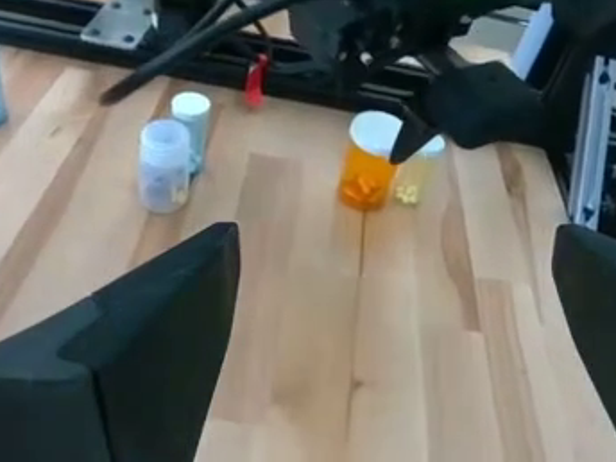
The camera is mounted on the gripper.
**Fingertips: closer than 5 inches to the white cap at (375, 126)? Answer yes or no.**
No

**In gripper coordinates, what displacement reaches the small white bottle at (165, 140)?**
Left 5.1 inches, then down 2.7 inches, then forward 10.2 inches

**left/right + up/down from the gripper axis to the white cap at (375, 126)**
Right 0.4 inches, then down 3.0 inches

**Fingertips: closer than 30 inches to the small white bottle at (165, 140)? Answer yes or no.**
Yes

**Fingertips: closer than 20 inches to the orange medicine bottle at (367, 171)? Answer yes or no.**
Yes

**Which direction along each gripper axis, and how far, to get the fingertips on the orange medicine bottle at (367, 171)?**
Right 0.2 inches, then down 4.2 inches, then forward 11.7 inches

